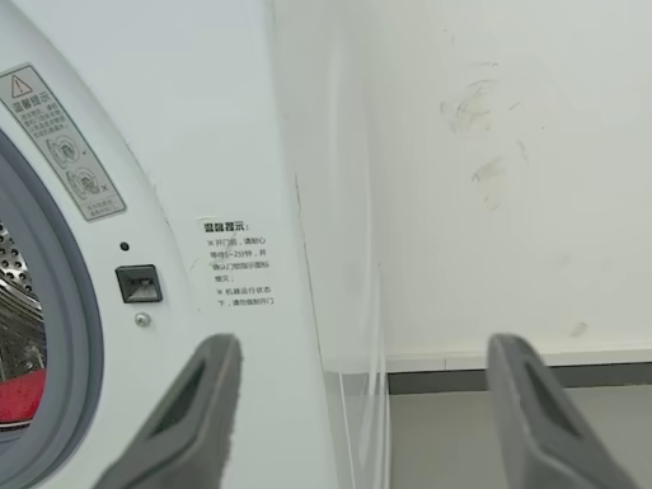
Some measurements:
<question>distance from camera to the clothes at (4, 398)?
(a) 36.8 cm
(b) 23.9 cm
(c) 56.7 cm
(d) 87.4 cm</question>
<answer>c</answer>
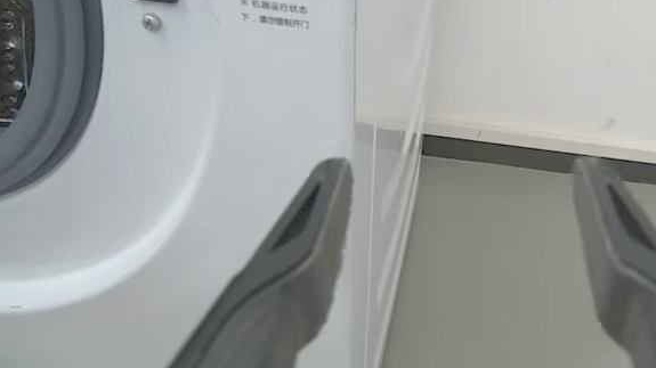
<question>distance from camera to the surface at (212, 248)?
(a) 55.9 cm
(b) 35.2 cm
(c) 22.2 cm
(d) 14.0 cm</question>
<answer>b</answer>
